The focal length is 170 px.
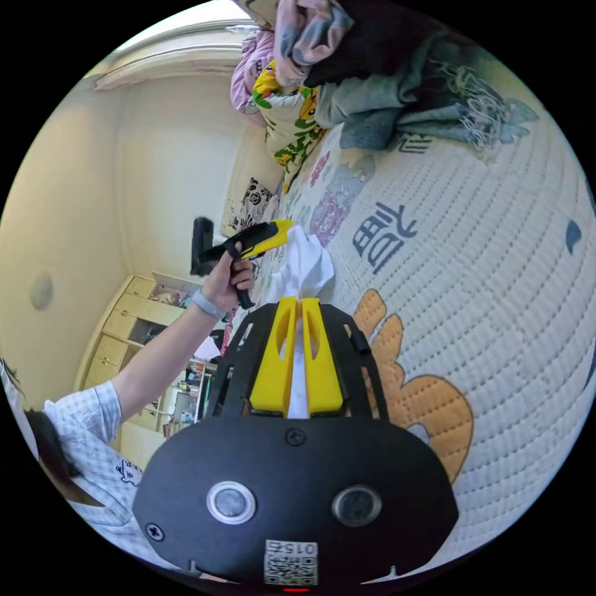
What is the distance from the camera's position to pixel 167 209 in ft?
5.854

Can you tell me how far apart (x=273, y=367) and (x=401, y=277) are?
0.360 feet

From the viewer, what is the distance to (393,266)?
0.126 meters

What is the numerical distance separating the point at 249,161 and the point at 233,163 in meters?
0.220

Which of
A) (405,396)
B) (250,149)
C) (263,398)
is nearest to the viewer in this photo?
(263,398)

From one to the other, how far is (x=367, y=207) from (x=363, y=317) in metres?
0.129

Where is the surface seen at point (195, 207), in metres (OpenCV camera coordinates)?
(-1.272, -1.232, 1.829)

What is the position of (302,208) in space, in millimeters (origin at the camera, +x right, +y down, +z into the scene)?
(20, -284, 482)

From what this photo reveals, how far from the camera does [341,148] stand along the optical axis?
0.933 ft

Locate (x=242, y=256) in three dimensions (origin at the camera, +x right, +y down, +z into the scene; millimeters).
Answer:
(-86, -76, 270)

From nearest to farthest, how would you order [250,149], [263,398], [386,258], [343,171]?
1. [263,398]
2. [386,258]
3. [343,171]
4. [250,149]

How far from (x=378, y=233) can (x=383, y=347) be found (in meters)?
0.107

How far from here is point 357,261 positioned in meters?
0.173

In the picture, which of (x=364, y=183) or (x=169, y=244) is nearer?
(x=364, y=183)

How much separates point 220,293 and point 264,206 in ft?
5.137

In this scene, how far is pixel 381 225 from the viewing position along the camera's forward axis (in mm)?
148

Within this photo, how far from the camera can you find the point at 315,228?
0.318 metres

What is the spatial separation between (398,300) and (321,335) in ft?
0.230

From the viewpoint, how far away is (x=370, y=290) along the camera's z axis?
14.6cm

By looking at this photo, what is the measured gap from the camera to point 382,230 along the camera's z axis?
14.6 cm

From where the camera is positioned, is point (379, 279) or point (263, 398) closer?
point (263, 398)

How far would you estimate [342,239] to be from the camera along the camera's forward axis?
0.700 feet

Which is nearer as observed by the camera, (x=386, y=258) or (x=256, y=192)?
(x=386, y=258)
